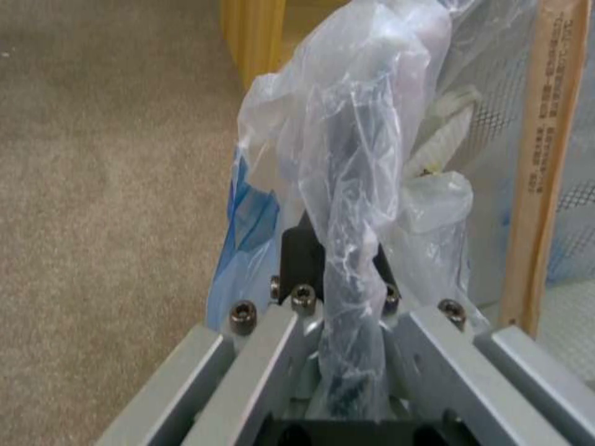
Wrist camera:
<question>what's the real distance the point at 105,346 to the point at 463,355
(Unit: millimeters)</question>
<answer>450 millimeters.</answer>
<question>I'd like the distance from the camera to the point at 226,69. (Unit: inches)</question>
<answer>30.9 inches.</answer>
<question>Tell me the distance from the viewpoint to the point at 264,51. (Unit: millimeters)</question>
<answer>614 millimeters.</answer>
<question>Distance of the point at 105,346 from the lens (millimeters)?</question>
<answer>397 millimeters.</answer>
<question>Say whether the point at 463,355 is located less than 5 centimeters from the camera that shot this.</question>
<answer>No.</answer>
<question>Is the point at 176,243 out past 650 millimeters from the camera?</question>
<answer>No.</answer>
